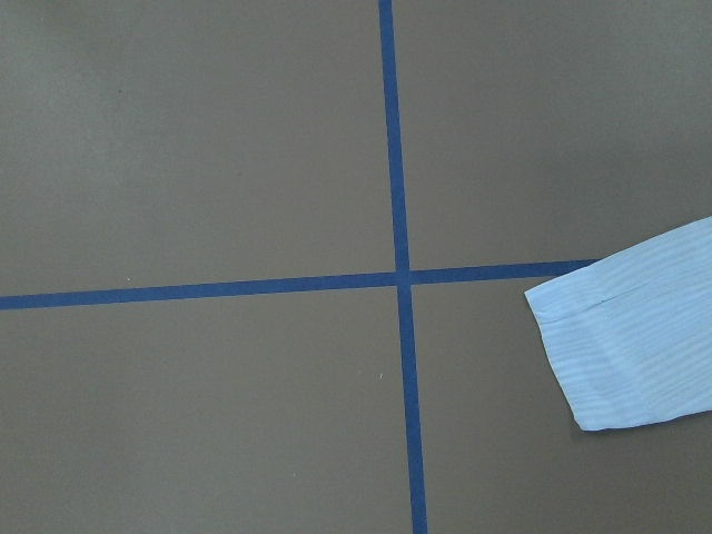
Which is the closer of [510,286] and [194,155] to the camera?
[510,286]

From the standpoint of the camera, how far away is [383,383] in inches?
14.11

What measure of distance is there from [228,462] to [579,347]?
0.253 meters

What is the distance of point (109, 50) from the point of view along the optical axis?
402 millimetres

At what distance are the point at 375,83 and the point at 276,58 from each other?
7.8 cm

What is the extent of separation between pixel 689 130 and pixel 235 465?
395 millimetres

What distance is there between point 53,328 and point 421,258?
0.897 feet

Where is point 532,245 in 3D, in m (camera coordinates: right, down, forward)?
(0.123, -0.017, 0.362)

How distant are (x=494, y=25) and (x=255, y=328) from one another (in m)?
0.283

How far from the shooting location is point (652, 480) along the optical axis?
0.340 meters

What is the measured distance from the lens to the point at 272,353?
1.201 feet

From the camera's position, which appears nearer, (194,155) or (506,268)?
(506,268)

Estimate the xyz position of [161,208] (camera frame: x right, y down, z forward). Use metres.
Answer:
(-0.144, -0.046, 0.384)

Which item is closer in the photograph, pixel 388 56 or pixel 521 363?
pixel 521 363

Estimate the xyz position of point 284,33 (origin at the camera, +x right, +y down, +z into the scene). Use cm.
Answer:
(-5.5, -17.9, 39.3)

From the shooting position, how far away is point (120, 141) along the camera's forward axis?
0.392m

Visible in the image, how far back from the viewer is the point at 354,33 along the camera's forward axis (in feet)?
1.275

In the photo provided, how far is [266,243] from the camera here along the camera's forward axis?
0.375 metres

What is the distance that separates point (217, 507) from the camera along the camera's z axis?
35.8 cm

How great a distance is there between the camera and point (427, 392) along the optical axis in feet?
1.166

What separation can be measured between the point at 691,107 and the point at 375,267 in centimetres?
25.1
